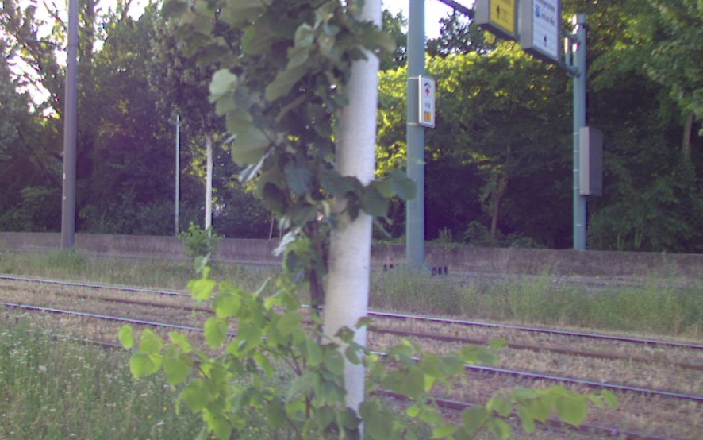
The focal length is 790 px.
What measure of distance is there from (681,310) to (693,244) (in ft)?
50.5

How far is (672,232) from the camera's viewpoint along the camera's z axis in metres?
24.8

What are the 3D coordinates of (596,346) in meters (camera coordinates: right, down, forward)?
(2.55, 1.31, 9.17)

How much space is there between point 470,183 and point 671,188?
8.63 meters

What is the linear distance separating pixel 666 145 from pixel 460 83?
6.29 metres

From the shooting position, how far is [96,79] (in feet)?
108

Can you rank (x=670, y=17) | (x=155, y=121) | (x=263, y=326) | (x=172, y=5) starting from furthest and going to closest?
(x=155, y=121) → (x=670, y=17) → (x=263, y=326) → (x=172, y=5)

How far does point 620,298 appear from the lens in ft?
37.7

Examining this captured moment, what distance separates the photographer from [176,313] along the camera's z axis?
11.0 m

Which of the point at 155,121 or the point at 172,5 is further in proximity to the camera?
the point at 155,121

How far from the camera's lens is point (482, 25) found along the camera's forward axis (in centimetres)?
4653

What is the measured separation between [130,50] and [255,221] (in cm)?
927

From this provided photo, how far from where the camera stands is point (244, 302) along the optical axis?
12691mm

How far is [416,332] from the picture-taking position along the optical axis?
9955 mm

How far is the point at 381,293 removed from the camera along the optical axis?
12910 mm

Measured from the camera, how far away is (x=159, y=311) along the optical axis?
11118 millimetres

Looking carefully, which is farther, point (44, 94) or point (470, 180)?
point (44, 94)

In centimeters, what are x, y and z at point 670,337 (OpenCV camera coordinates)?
(369, 134, 1034)

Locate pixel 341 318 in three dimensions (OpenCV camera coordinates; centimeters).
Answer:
(-17, 130, 1092)

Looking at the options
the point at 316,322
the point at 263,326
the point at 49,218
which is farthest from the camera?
the point at 49,218

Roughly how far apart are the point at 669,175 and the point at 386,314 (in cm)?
1821

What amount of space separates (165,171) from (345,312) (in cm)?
2508
